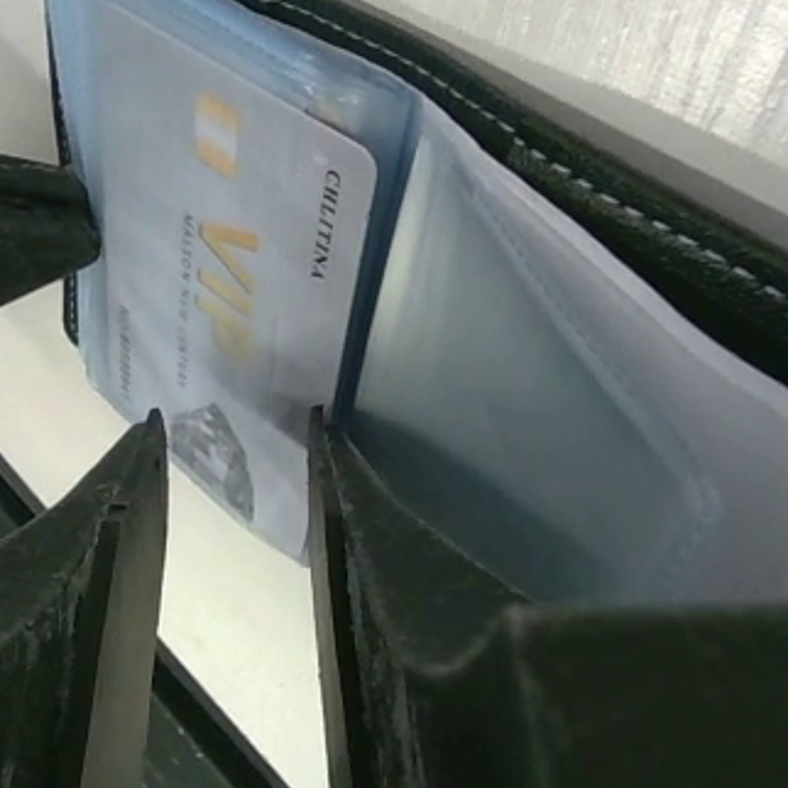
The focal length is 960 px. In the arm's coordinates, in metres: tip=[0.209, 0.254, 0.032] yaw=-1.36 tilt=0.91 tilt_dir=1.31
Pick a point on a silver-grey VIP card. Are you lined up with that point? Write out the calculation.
Silver-grey VIP card: at (233, 197)
Spot straight below the gripper: (283, 421)
Error right in the picture ≈ -0.009 m
Error up in the picture ≈ 0.037 m
Picture right, in the arm's axes = (cos(yaw), sin(yaw)) = (cos(-1.36), sin(-1.36)) = (0.209, -0.978)
Picture up, in the arm's axes = (-sin(yaw), cos(yaw)) = (0.978, 0.209)
Move = error right × picture right + error up × picture up = -0.009 × (0.209, -0.978) + 0.037 × (0.978, 0.209) = (0.034, 0.017) m
Goal = tip + move = (0.209, 0.254) + (0.034, 0.017) = (0.243, 0.271) m
Length of the move = √(0.034² + 0.017²) = 0.038 m
Lined up (within 0.02 m)? 0.038 ≥ 0.02, so no
